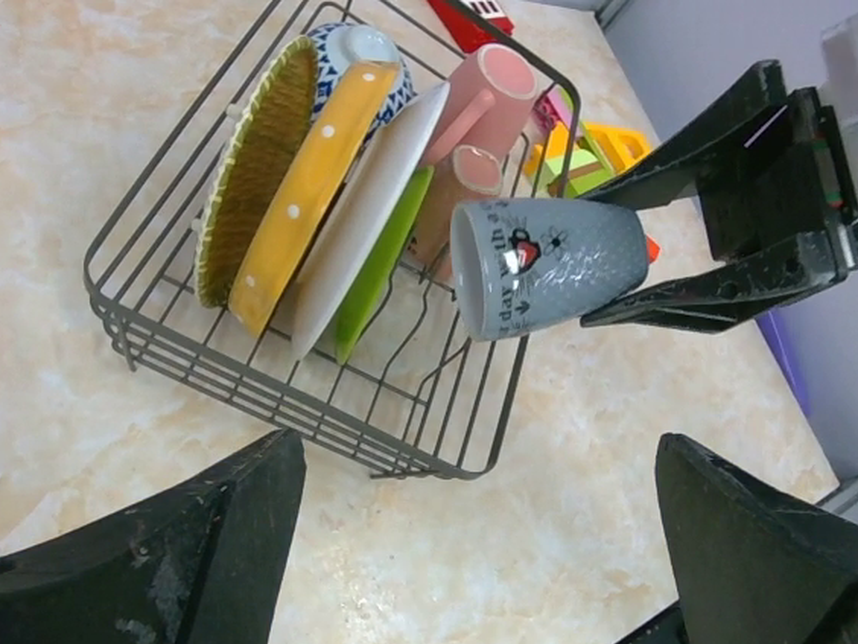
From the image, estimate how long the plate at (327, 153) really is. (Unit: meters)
0.162m
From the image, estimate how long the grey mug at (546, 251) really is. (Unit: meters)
0.097m
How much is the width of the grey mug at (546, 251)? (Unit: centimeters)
5.8cm
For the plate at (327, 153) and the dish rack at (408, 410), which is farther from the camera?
the dish rack
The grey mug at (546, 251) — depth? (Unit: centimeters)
29.9cm
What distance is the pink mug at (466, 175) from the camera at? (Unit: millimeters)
488mm
